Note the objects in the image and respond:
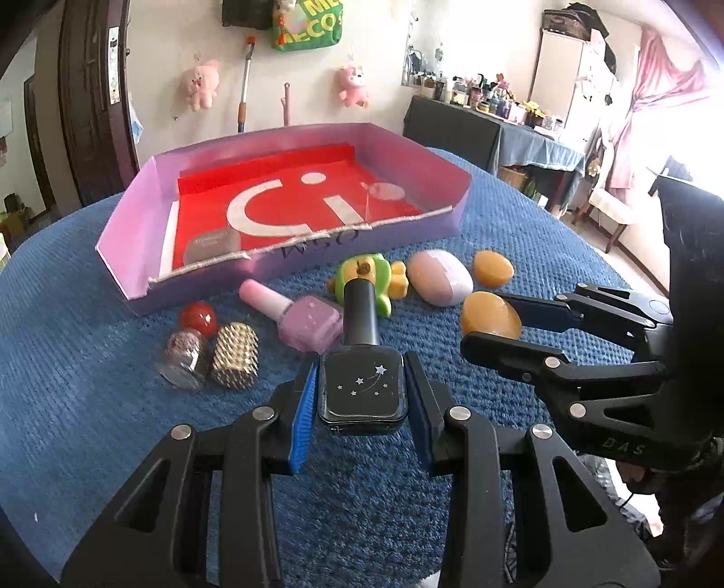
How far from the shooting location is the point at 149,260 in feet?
0.693

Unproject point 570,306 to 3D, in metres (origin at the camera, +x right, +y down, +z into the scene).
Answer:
(0.126, 0.011, 0.132)

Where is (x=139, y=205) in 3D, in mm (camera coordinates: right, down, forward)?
(-222, -83, 207)

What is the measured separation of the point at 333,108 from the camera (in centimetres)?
123.8

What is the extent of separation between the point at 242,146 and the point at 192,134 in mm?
1094

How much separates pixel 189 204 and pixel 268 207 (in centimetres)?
11.0

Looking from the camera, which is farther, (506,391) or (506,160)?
(506,160)

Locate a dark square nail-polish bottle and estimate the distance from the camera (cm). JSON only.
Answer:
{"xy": [360, 388], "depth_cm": 10.0}

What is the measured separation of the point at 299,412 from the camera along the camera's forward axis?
0.080 m

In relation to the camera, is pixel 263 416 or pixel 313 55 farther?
pixel 313 55

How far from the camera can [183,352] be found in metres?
0.130

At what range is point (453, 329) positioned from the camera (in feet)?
0.616

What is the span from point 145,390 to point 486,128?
4.510 ft

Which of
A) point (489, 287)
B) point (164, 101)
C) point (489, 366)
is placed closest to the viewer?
point (489, 366)

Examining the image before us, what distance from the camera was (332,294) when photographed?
202 millimetres

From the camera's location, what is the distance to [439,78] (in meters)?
1.279

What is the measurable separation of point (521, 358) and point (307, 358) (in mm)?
96

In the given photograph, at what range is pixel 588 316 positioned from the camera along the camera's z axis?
12.4 cm
